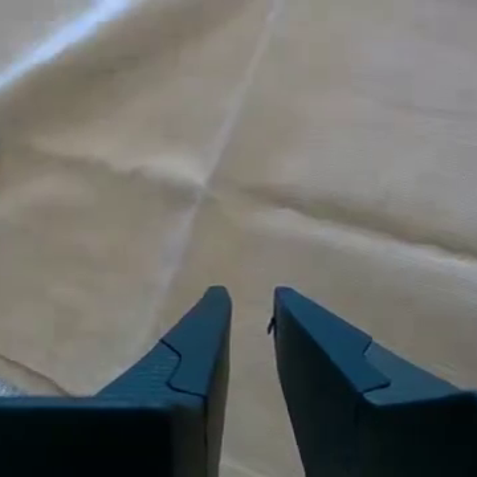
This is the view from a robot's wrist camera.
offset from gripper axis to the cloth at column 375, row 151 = Right 5.3cm, then up 2.7cm.
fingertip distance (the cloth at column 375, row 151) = 10.4cm.
